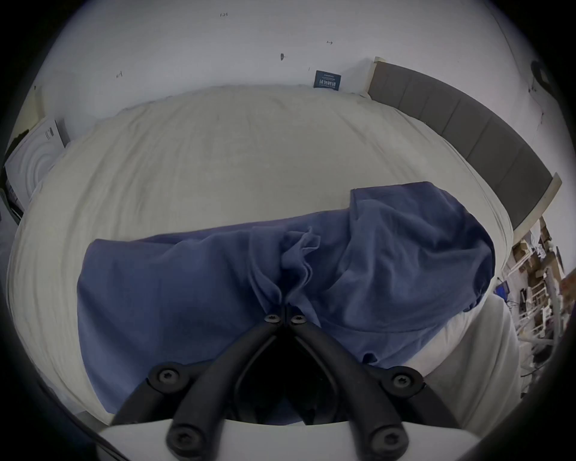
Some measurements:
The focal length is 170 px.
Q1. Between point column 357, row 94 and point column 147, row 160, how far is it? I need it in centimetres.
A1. 124.3

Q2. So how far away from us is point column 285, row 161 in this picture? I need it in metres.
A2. 0.219

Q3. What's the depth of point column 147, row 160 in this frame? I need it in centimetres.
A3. 19.1

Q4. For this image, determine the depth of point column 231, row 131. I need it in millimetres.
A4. 255

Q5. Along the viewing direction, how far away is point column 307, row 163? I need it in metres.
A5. 0.224

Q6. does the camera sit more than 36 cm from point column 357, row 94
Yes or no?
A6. yes

